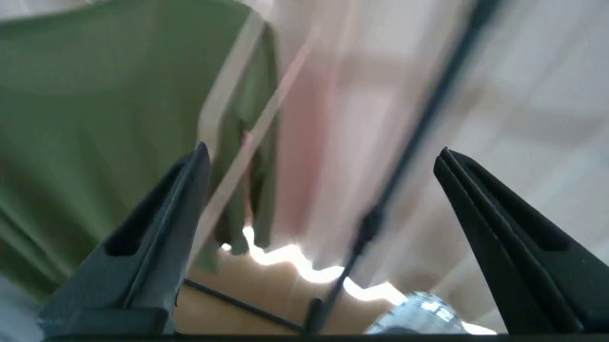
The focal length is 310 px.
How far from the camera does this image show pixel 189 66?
1.343 ft

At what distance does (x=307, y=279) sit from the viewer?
111.7 cm

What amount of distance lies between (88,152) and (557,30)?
0.743m

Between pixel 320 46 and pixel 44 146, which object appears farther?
pixel 320 46

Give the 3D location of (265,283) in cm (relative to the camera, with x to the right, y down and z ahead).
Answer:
(-13.3, 39.5, 108.4)

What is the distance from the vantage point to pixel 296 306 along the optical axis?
1.057m

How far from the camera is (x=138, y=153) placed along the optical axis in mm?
455

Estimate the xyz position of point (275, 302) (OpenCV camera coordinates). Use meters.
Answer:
(-0.094, 0.451, 1.054)

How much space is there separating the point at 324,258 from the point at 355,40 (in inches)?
32.88

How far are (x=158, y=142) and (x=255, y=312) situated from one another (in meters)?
0.773

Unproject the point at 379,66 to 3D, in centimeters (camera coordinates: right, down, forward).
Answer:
(14.6, -20.1, 58.9)

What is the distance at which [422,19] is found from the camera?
50.2 cm

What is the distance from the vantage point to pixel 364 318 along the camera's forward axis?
3.628ft

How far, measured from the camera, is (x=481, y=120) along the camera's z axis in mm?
658

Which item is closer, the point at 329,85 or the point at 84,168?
the point at 84,168

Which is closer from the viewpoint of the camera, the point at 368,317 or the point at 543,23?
the point at 543,23

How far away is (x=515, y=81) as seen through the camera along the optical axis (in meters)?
0.576

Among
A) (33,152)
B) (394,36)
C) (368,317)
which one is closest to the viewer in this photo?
(33,152)

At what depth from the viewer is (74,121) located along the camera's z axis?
0.386 m

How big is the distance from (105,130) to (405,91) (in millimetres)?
524

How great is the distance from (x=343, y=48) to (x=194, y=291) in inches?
35.58

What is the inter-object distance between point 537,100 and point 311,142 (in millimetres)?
483

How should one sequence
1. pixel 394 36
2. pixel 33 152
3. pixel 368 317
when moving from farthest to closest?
1. pixel 368 317
2. pixel 394 36
3. pixel 33 152
